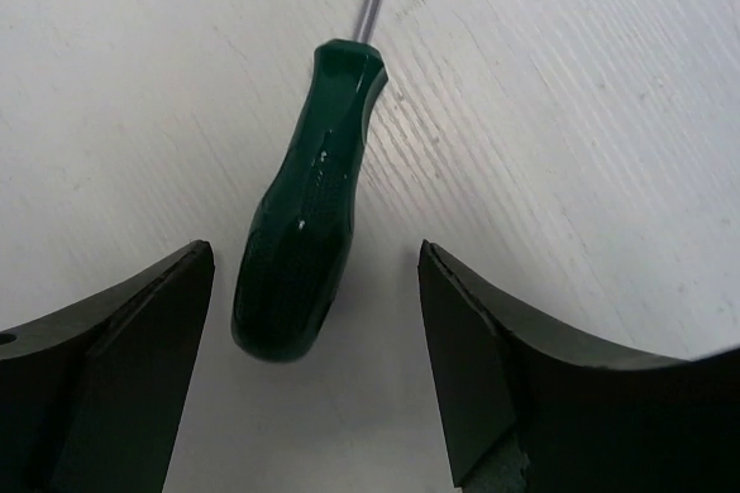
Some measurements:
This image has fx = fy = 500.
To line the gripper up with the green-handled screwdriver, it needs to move 0.4 cm left.
